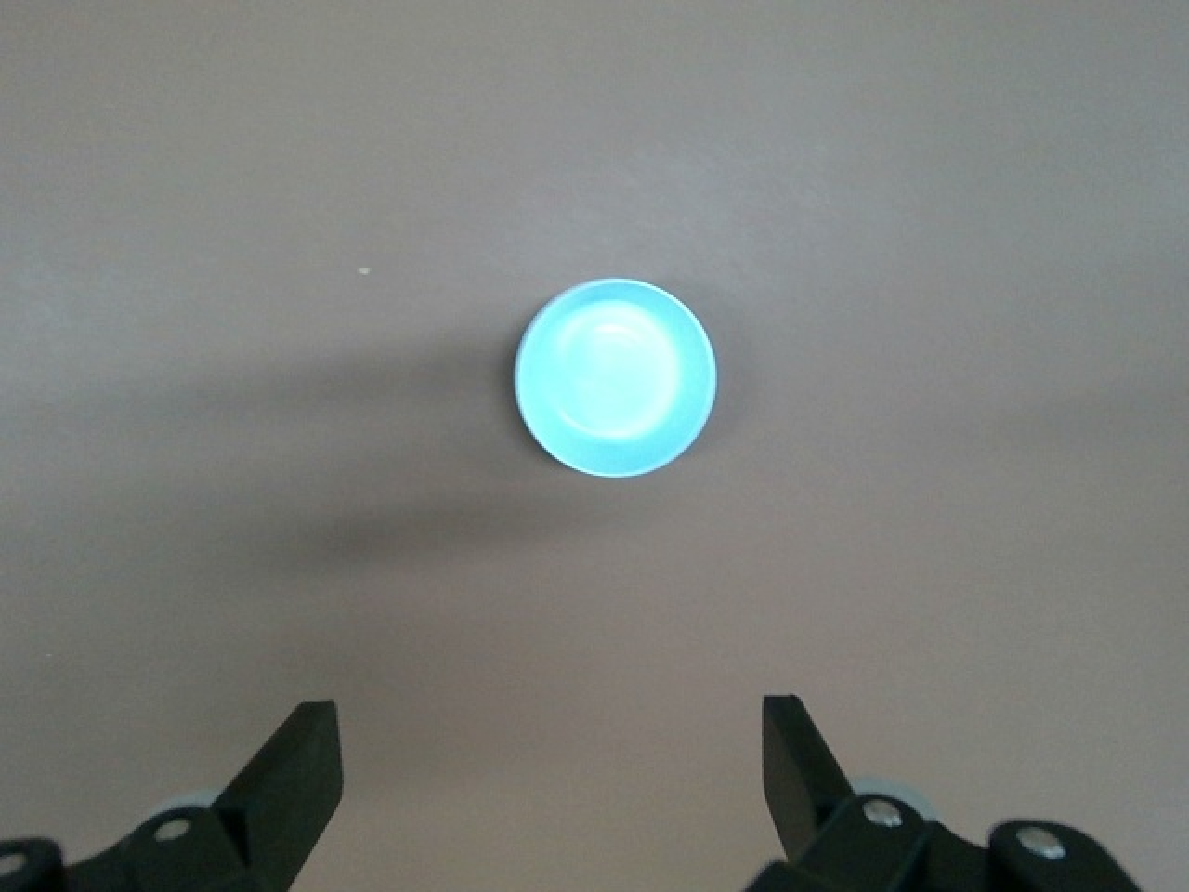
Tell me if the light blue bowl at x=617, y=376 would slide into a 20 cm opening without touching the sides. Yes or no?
Yes.
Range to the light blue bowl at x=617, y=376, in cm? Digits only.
47.1
